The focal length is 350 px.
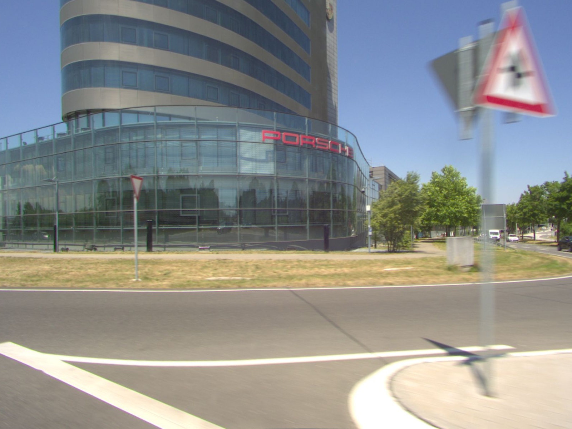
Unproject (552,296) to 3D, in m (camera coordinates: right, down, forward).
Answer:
(6.59, 1.95, 8.31)

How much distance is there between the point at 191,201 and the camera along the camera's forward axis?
23887mm

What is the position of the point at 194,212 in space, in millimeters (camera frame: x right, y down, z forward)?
(-6084, -89, 23832)

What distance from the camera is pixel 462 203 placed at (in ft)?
208

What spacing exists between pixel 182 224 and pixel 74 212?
906 centimetres

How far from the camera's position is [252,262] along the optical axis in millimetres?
14821

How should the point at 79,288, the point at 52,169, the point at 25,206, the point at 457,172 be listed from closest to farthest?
1. the point at 79,288
2. the point at 52,169
3. the point at 25,206
4. the point at 457,172

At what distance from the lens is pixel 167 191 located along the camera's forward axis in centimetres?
2391

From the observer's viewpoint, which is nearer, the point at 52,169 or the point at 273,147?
the point at 273,147

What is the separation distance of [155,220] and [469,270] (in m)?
20.2

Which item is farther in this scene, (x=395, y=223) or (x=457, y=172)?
(x=457, y=172)

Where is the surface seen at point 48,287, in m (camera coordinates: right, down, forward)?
(-5.79, 1.73, 8.88)

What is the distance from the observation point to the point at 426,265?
13911 mm

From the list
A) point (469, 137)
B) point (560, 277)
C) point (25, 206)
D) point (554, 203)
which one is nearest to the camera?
point (469, 137)

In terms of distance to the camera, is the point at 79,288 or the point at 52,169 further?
the point at 52,169

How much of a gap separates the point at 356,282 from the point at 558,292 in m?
5.37

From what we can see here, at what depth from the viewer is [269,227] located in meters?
24.7

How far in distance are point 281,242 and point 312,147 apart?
7.07 meters

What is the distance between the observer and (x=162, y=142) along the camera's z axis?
23.7 metres

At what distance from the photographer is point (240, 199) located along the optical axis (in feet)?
77.6

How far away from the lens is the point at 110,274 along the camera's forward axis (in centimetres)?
1155

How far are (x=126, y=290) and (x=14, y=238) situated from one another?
31972 millimetres

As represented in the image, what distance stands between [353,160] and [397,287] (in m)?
22.3
